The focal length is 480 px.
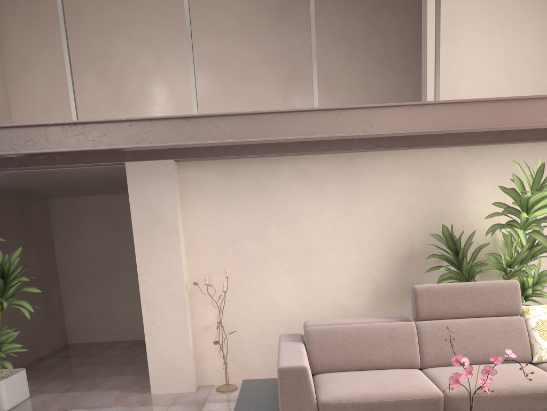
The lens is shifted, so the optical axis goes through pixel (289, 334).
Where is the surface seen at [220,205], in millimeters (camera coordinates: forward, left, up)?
(4285, 616, 1143)

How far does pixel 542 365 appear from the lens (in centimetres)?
336

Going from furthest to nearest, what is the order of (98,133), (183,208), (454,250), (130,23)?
1. (130,23)
2. (183,208)
3. (454,250)
4. (98,133)

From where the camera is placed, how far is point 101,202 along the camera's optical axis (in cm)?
660

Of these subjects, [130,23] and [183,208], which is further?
[130,23]

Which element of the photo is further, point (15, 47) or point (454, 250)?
point (15, 47)

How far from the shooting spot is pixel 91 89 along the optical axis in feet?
18.9

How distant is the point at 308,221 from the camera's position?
4.32m

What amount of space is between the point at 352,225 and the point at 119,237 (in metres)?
3.77

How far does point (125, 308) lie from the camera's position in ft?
22.6

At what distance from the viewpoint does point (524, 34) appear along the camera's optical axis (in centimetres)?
411

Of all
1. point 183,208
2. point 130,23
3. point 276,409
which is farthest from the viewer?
point 130,23

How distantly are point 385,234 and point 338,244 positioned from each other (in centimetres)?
43

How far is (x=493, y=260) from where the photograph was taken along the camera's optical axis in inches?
148

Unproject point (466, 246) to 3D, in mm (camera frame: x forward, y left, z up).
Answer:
(4051, -1478, 736)

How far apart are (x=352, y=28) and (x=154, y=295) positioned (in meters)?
4.00

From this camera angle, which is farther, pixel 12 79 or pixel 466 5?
pixel 12 79

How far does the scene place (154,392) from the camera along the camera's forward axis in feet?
14.6

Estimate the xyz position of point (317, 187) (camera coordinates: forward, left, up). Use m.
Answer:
(4.26, -0.24, 1.30)

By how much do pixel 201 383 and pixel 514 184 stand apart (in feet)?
11.0

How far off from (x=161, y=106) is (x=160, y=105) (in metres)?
0.01

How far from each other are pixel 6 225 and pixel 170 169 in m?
2.76

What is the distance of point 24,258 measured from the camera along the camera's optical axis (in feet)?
19.5
